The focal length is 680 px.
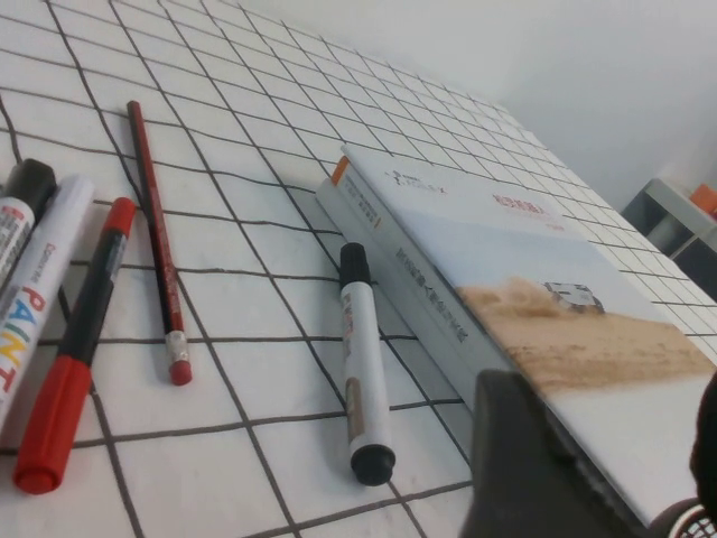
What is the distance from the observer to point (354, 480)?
23.7 centimetres

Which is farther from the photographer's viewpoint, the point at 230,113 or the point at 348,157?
the point at 230,113

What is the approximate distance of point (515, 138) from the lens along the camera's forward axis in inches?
31.18

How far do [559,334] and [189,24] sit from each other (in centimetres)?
35.7

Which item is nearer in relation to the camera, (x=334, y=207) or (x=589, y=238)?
(x=334, y=207)

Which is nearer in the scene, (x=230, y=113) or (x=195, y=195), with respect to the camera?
(x=195, y=195)

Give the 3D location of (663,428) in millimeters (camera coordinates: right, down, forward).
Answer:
(142, 69, 312)

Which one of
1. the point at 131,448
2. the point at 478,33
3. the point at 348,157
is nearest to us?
the point at 131,448

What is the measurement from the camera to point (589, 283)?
42.1 centimetres

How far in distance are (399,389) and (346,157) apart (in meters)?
0.146

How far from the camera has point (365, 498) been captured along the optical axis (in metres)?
0.233

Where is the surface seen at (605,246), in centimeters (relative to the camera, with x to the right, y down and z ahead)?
(23.7, -3.0, 63.7)

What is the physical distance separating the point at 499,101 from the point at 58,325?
76.0cm

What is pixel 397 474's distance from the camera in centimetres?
25.0

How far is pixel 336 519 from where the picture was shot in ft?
0.721

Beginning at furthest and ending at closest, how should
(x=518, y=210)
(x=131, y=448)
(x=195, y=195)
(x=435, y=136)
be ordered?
(x=435, y=136) > (x=518, y=210) > (x=195, y=195) > (x=131, y=448)

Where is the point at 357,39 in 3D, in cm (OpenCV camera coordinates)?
(0.6, -24.9, 71.1)

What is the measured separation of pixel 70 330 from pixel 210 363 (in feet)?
0.166

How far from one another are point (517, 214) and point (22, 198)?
308mm

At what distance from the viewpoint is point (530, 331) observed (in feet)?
1.048

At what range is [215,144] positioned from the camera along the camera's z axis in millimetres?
380

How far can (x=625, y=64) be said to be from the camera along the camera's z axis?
0.958 m

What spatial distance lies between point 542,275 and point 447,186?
0.262 ft
